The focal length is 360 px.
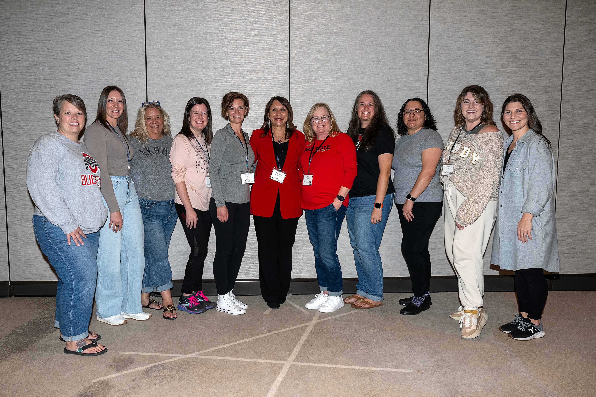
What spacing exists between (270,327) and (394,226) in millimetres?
1693

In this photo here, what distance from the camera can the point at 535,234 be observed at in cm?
266

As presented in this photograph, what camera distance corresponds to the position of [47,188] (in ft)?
7.37

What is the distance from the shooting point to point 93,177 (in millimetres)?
2469

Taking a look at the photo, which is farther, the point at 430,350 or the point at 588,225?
the point at 588,225

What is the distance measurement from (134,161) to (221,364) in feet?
5.79

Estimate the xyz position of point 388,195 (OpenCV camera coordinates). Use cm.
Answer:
(81, -3, 325)

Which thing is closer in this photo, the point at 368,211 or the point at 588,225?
the point at 368,211

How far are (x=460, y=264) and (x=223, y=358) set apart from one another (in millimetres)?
1868

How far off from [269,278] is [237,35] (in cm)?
239

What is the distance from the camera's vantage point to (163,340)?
8.89ft

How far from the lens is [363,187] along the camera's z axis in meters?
3.21

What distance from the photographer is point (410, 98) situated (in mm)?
3621

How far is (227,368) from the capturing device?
2.34m

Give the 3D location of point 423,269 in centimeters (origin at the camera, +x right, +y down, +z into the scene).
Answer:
(113, 64, 326)

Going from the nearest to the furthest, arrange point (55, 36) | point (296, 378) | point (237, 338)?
point (296, 378) < point (237, 338) < point (55, 36)

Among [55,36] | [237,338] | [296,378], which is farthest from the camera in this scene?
[55,36]

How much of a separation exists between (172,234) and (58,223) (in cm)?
150

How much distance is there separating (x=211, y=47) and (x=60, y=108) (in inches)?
65.8

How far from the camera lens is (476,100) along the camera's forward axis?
2738mm

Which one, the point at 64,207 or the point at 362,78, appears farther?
the point at 362,78

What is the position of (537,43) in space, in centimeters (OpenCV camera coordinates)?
(248, -160, 377)

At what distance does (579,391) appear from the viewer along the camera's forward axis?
2.12m
